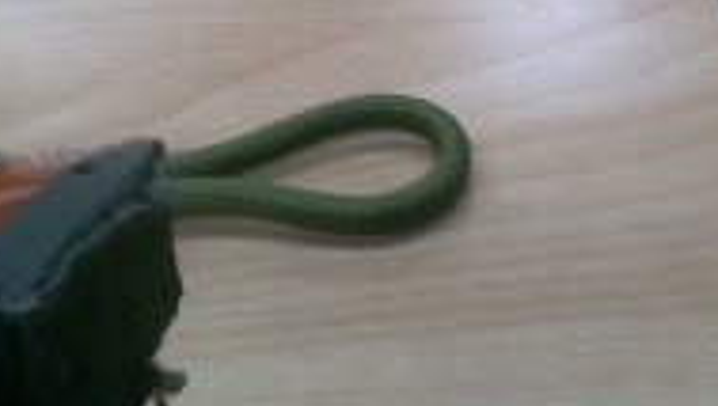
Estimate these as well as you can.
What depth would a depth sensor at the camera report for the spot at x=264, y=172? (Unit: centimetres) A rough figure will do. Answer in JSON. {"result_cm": 18}
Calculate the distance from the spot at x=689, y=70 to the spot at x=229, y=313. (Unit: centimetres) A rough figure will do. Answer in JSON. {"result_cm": 11}
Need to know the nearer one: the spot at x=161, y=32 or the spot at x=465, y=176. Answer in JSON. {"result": "spot at x=465, y=176"}
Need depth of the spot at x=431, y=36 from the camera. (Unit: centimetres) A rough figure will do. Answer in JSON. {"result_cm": 19}
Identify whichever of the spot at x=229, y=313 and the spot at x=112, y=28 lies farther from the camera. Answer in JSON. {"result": "spot at x=112, y=28"}
